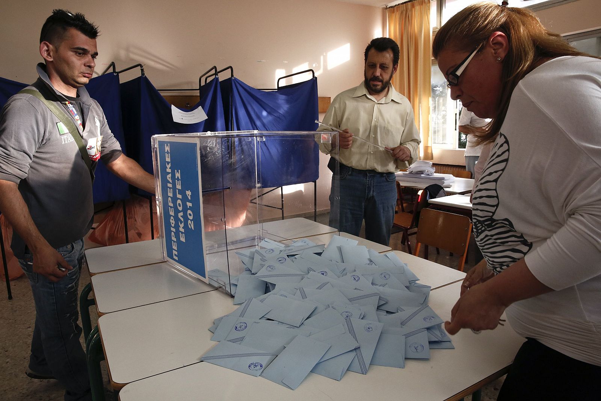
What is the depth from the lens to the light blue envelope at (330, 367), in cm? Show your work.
Edge pixels: (311, 372), (355, 356)
True size across the line of sight: about 9.9 cm
Apparent size = sqrt((355 - 311)^2 + (372 - 356)^2) = 47 px
Focal length: about 390 px
Depth = focal length * true size / apparent size = 390 * 9.9 / 47 = 82.1 cm
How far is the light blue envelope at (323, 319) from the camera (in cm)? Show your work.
Edge pixels: (303, 326), (340, 313)
True size across the line of sight: about 9.8 cm
Apparent size = sqrt((340 - 303)^2 + (326 - 313)^2) = 39 px
Depth = focal length * true size / apparent size = 390 * 9.8 / 39 = 98.0 cm
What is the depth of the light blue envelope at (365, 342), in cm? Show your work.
Edge pixels: (364, 320), (364, 374)
True size across the line of sight: about 12.6 cm
Apparent size = 374 - 320 = 54 px
Depth = focal length * true size / apparent size = 390 * 12.6 / 54 = 91.0 cm
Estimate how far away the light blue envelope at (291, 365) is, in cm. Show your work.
Edge pixels: (313, 338), (276, 383)
True size across the line of sight: about 12.4 cm
Apparent size = sqrt((313 - 276)^2 + (383 - 338)^2) = 58 px
Depth = focal length * true size / apparent size = 390 * 12.4 / 58 = 83.4 cm
